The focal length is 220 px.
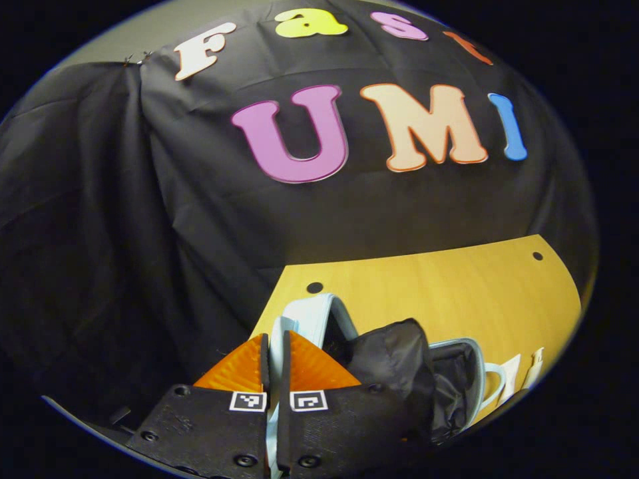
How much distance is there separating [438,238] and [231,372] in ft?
2.39

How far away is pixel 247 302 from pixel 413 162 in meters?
0.89

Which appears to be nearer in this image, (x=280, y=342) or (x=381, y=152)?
(x=280, y=342)

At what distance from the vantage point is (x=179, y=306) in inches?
25.38

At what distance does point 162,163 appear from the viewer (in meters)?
0.54

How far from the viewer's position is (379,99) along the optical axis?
1.373 ft

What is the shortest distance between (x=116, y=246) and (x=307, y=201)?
0.64 metres

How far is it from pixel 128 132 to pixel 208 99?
0.31m

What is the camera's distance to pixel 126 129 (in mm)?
387

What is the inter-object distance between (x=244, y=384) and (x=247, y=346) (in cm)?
4.0

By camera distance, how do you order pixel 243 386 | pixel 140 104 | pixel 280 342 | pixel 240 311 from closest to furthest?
pixel 243 386 → pixel 280 342 → pixel 140 104 → pixel 240 311

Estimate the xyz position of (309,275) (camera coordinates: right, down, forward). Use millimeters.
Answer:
(-27, 125, 637)

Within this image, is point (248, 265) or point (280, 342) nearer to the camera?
point (280, 342)

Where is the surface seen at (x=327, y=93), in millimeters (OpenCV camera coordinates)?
(43, -419, 422)

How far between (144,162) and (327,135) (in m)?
0.61

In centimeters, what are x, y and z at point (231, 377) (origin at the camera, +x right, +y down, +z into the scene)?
(-3.9, 7.8, 7.7)

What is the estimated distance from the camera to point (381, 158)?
0.52 meters

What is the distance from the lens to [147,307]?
519mm

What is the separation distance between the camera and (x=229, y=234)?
2.321 ft

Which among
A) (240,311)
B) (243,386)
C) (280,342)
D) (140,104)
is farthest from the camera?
(240,311)

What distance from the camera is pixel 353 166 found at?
1.776ft

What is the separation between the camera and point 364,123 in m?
0.47

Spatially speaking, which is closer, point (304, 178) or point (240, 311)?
point (304, 178)
